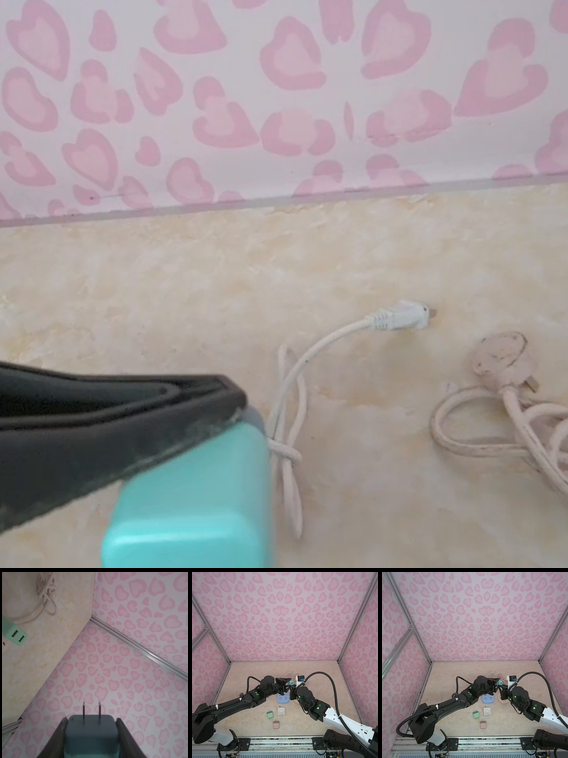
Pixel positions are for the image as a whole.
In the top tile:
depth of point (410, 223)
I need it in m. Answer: 0.552
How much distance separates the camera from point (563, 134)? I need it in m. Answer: 0.559
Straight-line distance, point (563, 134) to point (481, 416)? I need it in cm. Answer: 28.4
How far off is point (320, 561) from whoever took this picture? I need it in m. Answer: 0.345
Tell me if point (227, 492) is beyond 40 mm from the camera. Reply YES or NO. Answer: YES
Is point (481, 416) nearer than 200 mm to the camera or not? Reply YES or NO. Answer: NO
